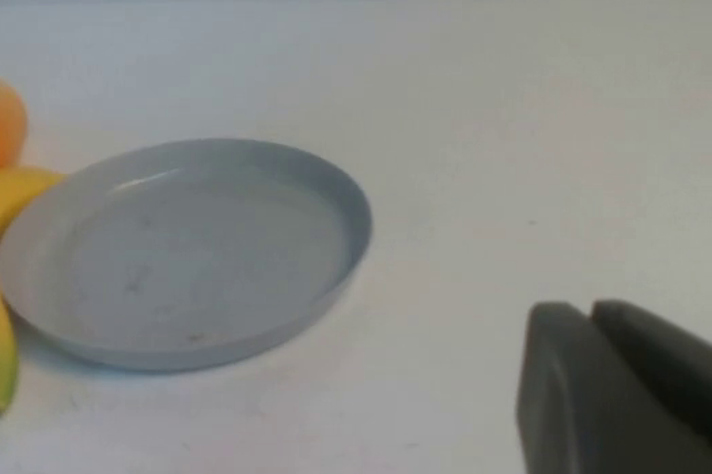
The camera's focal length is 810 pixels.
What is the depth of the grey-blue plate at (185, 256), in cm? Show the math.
Real span ≈ 16.6 cm
Edge pixels: (3, 292), (370, 218)
Apparent span = sqrt((370 - 3)^2 + (292 - 218)^2) = 374 px
Distance = focal length * real span / apparent span = 810 * 16.6 / 374 = 36.0 cm
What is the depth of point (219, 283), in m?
0.367
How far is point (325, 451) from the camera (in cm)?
29.1
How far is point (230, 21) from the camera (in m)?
0.657
